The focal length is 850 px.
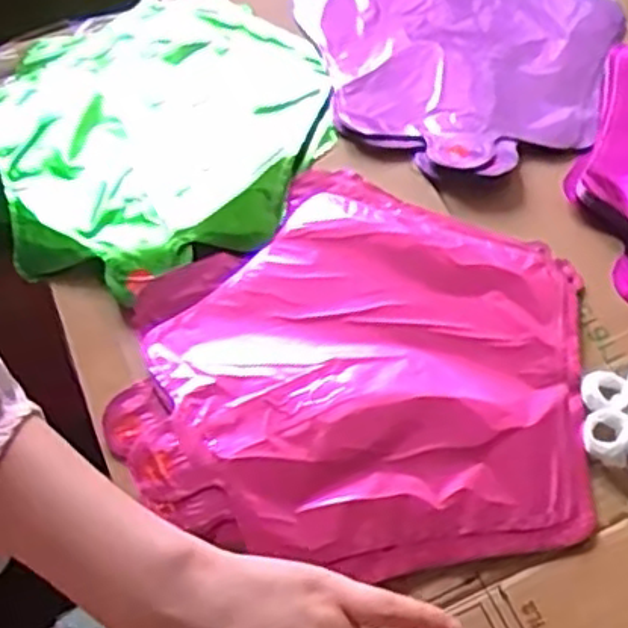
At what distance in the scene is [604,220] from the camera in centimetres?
54.0

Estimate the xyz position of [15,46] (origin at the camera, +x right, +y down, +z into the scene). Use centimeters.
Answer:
(-23.9, -21.5, 68.3)

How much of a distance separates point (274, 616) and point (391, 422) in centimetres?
13.3

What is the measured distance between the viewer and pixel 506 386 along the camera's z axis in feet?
1.541

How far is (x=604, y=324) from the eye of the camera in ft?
1.643

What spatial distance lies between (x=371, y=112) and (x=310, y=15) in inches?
5.58

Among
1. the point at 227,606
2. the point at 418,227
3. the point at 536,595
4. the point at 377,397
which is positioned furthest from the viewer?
the point at 418,227

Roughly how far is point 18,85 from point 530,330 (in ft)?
1.379

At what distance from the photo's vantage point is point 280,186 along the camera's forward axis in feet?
1.837

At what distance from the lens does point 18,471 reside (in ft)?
1.233

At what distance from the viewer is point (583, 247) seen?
20.95 inches

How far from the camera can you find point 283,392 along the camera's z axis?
18.68 inches

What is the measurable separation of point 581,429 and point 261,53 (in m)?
0.366

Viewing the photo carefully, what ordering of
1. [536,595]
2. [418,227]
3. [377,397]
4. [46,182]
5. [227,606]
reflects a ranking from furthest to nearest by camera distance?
[46,182], [418,227], [377,397], [536,595], [227,606]

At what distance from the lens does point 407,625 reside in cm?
36.7

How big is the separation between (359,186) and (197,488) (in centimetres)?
23.3

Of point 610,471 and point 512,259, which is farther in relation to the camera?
point 512,259

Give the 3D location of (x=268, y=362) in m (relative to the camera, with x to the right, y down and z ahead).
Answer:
(-0.026, 0.028, 0.488)

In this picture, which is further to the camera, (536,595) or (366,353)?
(366,353)

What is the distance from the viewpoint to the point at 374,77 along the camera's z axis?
618 millimetres

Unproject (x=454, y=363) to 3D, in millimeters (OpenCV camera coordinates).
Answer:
(80, 28, 481)

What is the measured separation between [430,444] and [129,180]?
306 mm

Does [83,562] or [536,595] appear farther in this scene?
[536,595]
